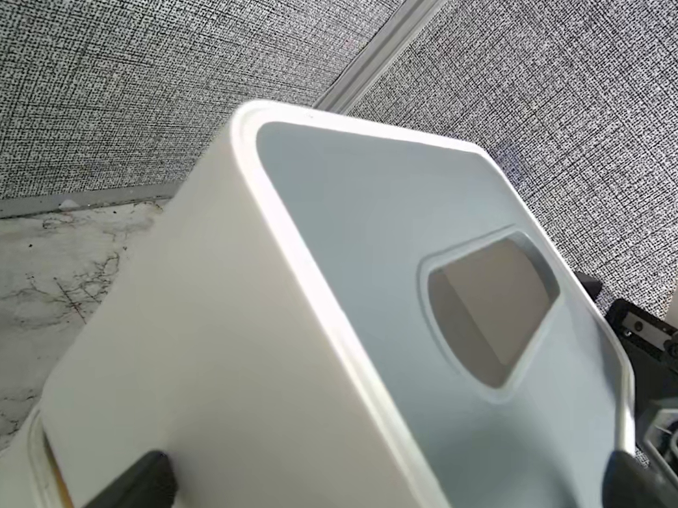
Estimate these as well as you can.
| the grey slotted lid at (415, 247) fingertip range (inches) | 2 |
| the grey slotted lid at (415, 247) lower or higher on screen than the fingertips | higher |
